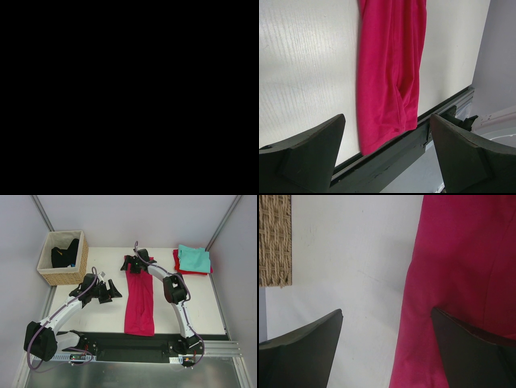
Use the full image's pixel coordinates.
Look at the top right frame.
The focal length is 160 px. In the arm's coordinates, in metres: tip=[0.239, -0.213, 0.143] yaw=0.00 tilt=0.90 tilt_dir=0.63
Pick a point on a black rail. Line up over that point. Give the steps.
Black rail: pixel (391, 157)
Spot straight below the gripper: (325, 87)
Offset right in the image ≈ 0.143 m
Offset up in the image ≈ -0.231 m
Image right, in the arm's axes = (cos(yaw), sin(yaw)) = (cos(0.00), sin(0.00)) = (1.000, 0.000)
Image up, in the arm's axes = (-sin(yaw), cos(yaw)) = (0.000, 1.000)
Move = offset right × image right + offset up × image up = 0.143 × (1.000, 0.000) + (-0.231) × (0.000, 1.000) = (0.143, -0.231) m
Goal = tip + move = (0.239, -0.213) + (0.143, -0.231) = (0.382, -0.444) m
Length of the move = √(0.143² + (-0.231)²) = 0.272 m
Lined up to begin with (within 0.02 m)? 0.272 ≥ 0.02, so no
